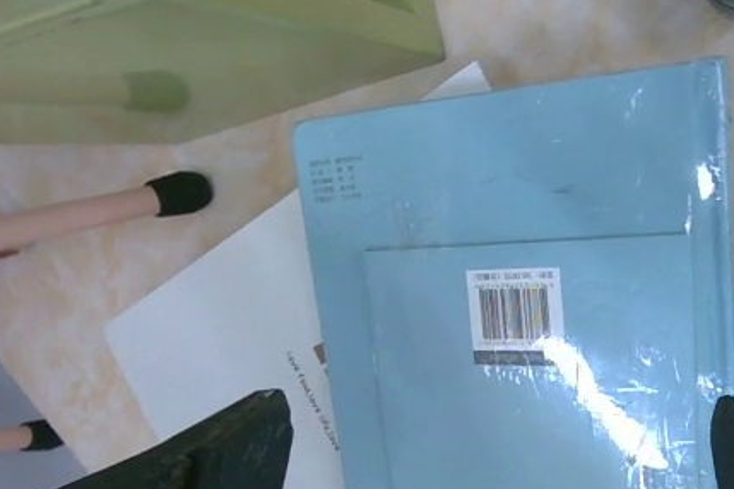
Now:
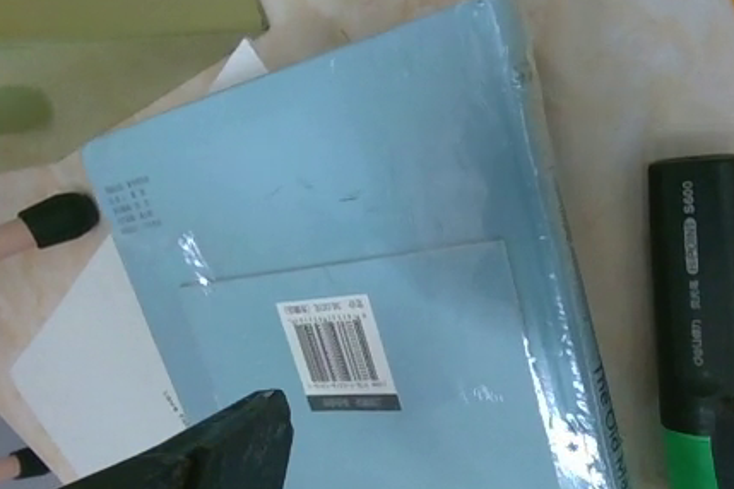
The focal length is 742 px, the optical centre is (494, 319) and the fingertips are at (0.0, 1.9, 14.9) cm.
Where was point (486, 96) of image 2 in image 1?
[698, 131]
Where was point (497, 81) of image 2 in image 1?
[712, 121]
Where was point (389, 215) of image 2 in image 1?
[595, 208]
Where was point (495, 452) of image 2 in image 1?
[642, 404]
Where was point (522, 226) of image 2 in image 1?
[708, 227]
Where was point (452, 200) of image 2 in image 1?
[653, 202]
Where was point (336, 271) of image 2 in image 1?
[535, 247]
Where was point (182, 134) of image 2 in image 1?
[408, 125]
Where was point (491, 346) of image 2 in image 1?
[661, 316]
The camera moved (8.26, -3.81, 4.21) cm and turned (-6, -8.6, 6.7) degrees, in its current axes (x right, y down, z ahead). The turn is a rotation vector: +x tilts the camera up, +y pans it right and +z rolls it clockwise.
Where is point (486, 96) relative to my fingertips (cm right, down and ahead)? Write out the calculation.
Match in image 1: (698, 131)
Lens distortion: small
With the camera's turn undone = (698, 131) rotated by (6, 8.6, -6.7) degrees = (803, 1)
Parallax in x = 803 − 486 = 317 px
Pixels from centre = 803 − 494 = 309 px
Depth = (focal length × move right − pixels from centre × move ahead) / parallax = (742 × 8.26 − 309 × 4.21) / 317 = (6128.92 − 1300.89) / 317 = 4828.03 / 317 = 15.2 cm
Right of the camera = (x − centre x) × depth / focal length = (486 − 494) × 15.2 / 742 = -0.2 cm
Down from the camera = (y − centre y) × depth / focal length = (96 − 319) × 15.2 / 742 = -4.6 cm
Offset = (right, down, depth) − fingertips = (-0.2, -4.6, 15.2) − (0.0, 1.9, 14.9) = (-0.2, -6.5, 0.3) cm
Is that point where the fingertips would close? no
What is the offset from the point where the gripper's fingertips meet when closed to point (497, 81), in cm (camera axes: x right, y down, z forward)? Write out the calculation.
Match in image 1: (712, 121)
Lens distortion: small
With the camera's turn undone = (712, 121) rotated by (6, 8.6, -6.7) degrees = (818, -13)
Parallax in x = 818 − 497 = 321 px
Pixels from centre = 818 − 494 = 324 px
Depth = (focal length × move right − pixels from centre × move ahead) / parallax = (742 × 8.26 − 324 × 4.21) / 321 = (6128.92 − 1364.04) / 321 = 4764.88 / 321 = 14.8 cm
Right of the camera = (x − centre x) × depth / focal length = (497 − 494) × 14.8 / 742 = 0.1 cm
Down from the camera = (y − centre y) × depth / focal length = (81 − 319) × 14.8 / 742 = -4.7 cm
Offset = (right, down, depth) − fingertips = (0.1, -4.7, 14.8) − (0.0, 1.9, 14.9) = (0.1, -6.6, -0.1) cm
Is that point where the fingertips would close? no
